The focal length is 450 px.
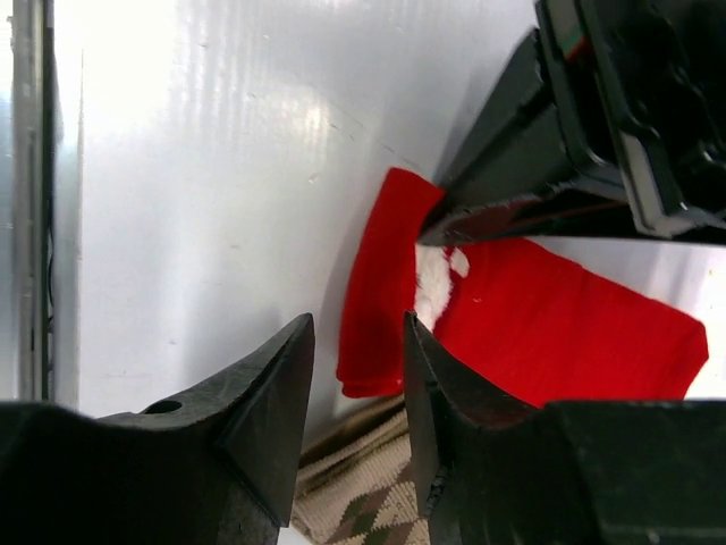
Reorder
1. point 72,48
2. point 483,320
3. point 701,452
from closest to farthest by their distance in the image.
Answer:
point 701,452 → point 72,48 → point 483,320

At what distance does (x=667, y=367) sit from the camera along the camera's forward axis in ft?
0.809

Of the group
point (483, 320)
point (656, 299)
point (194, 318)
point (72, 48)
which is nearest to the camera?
point (72, 48)

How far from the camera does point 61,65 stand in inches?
5.28

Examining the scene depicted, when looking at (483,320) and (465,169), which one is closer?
(465,169)

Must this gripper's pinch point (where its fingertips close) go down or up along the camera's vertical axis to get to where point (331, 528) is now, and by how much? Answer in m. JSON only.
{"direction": "down", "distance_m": 0.090}

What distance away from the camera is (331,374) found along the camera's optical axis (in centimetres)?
18.7

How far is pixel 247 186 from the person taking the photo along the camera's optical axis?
0.526ft

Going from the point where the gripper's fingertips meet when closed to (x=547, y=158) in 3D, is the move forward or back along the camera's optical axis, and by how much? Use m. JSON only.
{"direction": "back", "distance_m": 0.039}

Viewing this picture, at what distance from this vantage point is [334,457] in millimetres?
174

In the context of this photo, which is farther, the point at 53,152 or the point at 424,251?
the point at 424,251

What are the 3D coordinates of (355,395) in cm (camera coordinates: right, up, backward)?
(-0.6, -4.9, -17.4)

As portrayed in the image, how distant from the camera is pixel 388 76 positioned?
16.9 centimetres

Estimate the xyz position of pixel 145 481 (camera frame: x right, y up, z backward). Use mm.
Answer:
(-26, -24, -50)

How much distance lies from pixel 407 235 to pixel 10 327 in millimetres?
137

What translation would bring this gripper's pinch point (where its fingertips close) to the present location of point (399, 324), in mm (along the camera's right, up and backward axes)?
(16, -2, -18)

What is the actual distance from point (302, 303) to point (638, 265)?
178 mm

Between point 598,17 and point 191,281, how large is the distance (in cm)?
14.5

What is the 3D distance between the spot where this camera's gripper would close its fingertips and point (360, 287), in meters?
0.023

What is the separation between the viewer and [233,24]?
0.484 feet

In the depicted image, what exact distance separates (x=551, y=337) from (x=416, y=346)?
12.1 cm

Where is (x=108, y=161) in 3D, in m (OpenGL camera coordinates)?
(-0.086, 0.035, -0.144)

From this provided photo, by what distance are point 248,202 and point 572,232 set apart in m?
0.115

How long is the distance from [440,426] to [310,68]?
0.136m

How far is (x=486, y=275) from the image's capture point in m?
0.187

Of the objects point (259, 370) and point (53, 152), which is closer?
point (259, 370)

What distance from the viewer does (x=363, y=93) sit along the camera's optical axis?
16.7 cm
